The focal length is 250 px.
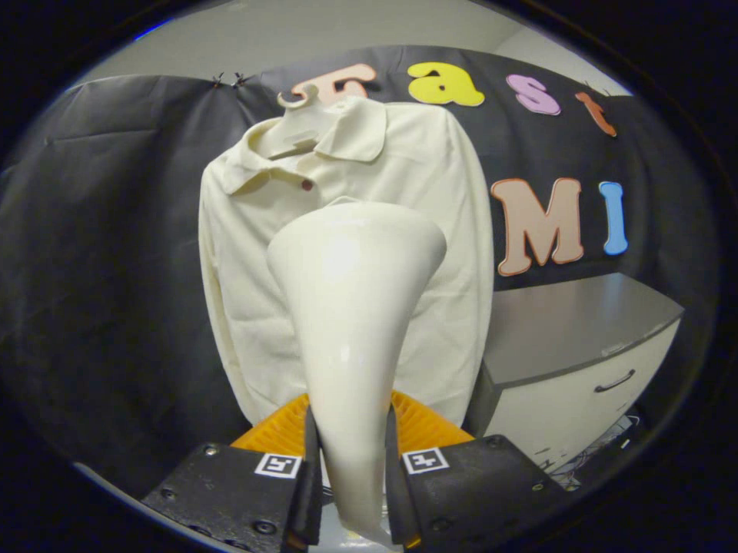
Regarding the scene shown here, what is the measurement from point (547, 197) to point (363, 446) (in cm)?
84.4

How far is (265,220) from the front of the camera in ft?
0.938

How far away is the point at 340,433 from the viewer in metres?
0.092

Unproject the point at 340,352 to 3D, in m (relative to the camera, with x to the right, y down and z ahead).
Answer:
(-0.012, 0.038, 0.101)

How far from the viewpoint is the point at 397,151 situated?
26.2 centimetres

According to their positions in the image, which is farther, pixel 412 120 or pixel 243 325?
pixel 243 325

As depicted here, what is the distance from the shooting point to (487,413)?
275 millimetres

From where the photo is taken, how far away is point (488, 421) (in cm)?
26.8

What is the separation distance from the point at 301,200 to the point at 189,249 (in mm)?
467

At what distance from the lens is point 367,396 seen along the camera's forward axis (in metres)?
0.098

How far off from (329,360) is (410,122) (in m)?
0.326

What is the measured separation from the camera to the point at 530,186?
0.591m

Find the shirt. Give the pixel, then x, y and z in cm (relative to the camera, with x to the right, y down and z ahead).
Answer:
(448, 205), at (9.3, -9.5, 26.8)

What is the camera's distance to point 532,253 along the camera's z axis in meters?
0.659

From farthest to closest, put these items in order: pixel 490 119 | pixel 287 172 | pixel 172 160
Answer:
pixel 490 119 → pixel 172 160 → pixel 287 172

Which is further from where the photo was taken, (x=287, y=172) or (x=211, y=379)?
(x=211, y=379)

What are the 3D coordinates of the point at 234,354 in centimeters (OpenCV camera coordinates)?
(-22.6, 15.1, 35.4)

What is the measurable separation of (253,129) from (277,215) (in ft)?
0.556

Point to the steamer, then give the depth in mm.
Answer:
[350, 306], 105 mm
